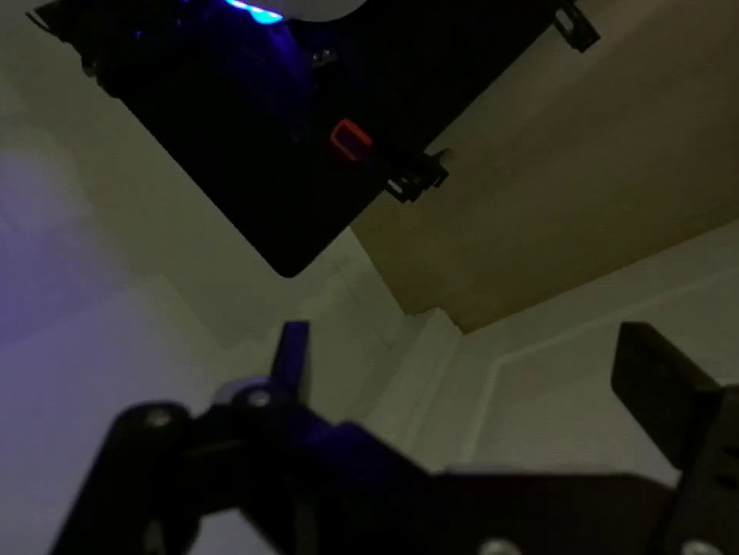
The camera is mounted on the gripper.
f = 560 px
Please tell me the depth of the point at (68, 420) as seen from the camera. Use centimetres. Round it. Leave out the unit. 75
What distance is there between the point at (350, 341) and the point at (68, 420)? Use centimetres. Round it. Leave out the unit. 74
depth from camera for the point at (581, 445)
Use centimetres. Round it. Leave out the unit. 90
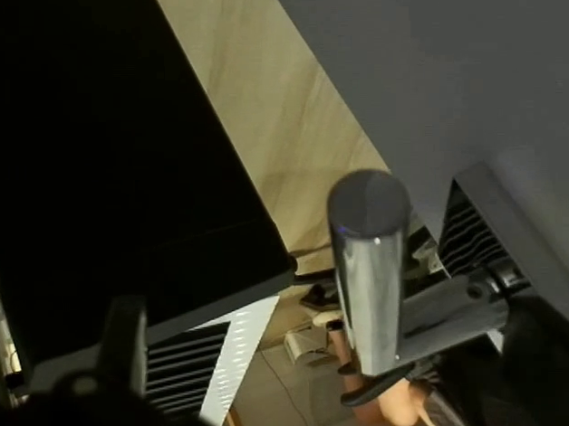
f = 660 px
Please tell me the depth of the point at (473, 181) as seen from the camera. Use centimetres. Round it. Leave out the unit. 23
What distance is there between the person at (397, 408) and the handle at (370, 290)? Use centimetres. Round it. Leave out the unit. 238
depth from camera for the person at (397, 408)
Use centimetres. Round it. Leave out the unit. 240
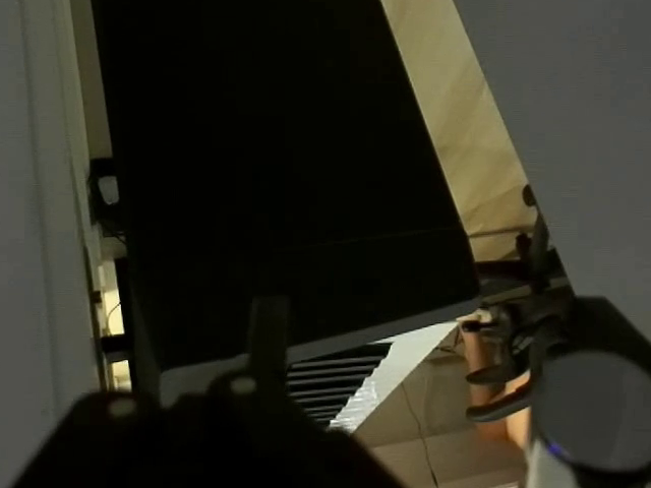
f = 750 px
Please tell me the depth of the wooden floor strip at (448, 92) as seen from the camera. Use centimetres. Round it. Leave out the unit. 159
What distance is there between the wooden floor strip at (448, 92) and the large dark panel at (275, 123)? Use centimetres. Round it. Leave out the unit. 101
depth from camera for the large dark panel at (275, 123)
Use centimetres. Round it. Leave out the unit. 64
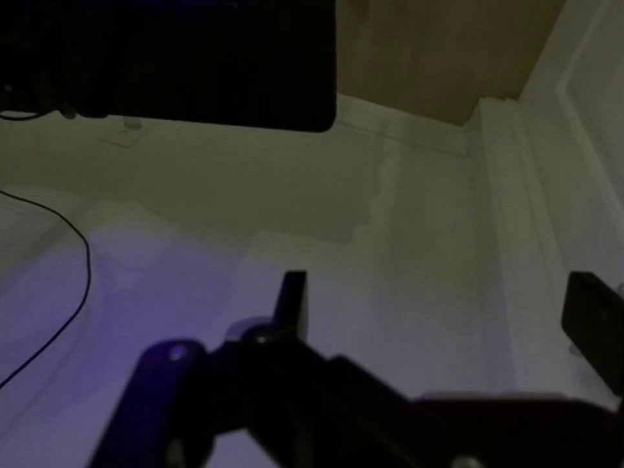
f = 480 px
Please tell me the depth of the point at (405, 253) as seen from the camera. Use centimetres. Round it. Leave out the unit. 96
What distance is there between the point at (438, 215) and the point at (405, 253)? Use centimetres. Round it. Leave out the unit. 18
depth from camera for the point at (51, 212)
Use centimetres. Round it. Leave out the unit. 90
